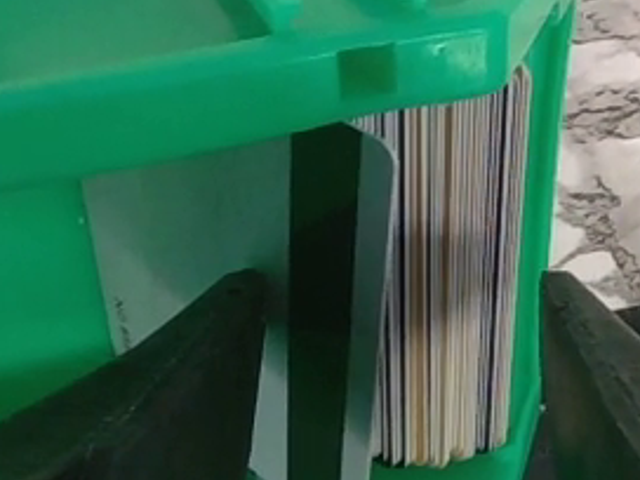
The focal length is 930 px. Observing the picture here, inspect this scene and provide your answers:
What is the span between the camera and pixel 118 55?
0.357 ft

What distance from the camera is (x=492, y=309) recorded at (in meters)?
0.170

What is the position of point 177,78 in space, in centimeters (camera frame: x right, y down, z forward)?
(-1.4, -1.7, 9.6)

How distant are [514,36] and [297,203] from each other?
43 millimetres

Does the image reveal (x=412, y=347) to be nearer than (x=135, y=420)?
No

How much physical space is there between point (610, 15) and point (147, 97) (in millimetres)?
139

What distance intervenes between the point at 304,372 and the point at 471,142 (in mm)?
46

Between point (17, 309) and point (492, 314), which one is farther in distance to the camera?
point (17, 309)

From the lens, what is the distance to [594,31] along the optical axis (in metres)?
0.202

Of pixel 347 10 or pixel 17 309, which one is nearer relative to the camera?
pixel 347 10

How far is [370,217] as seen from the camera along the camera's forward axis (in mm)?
128

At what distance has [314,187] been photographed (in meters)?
0.133

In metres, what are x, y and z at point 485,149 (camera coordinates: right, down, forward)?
(0.027, -0.015, 0.148)

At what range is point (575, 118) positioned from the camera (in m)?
0.214

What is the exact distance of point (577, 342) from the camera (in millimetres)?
110

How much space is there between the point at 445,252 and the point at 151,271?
0.056 m

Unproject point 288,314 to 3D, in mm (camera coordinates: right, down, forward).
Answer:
(-5, 12, 150)

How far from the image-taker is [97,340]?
0.204 m

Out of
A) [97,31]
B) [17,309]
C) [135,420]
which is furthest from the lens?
[17,309]

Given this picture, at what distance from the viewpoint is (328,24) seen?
0.343ft

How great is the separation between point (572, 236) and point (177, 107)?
0.519ft

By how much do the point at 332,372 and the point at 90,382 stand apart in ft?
0.169

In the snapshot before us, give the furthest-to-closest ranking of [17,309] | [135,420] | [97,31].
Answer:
[17,309]
[97,31]
[135,420]
